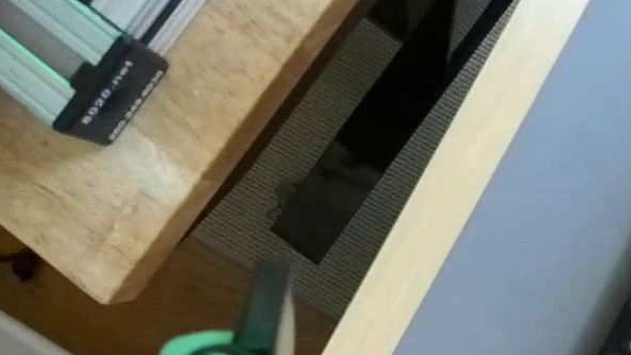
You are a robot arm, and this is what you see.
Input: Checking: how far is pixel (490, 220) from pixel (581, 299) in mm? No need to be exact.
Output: 71 mm
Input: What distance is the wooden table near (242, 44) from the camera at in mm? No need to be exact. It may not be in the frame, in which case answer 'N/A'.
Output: 284 mm
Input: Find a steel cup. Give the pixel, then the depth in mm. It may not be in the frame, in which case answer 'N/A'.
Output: N/A
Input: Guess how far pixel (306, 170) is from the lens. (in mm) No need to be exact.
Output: 1034 mm
